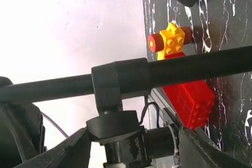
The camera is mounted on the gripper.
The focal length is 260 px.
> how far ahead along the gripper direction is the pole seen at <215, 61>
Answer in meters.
About 0.027 meters.
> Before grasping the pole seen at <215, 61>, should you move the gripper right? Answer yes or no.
Yes.
